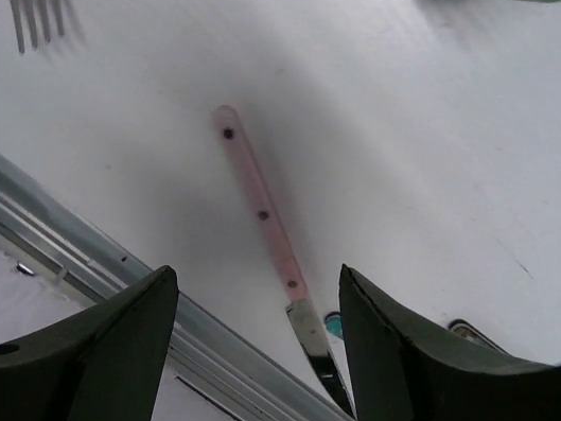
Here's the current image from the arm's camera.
### Can you tell if pixel (298, 81) is closer to the camera than the pink-handled knife at (259, 211)? True or false?
True

### What is the depth value of pixel (3, 391)? No need to be exact.
Approximately 53 mm.

### Which lies at the greater depth: pixel (70, 241) or pixel (473, 379)?
Pixel (70, 241) is deeper.

### how far away is pixel (159, 308) from the camera in this shot
No need to be exact.
Depth: 124 mm.

### Depth check: is pixel (533, 226) in front of pixel (404, 405) from the camera's point of view? True or false?
False

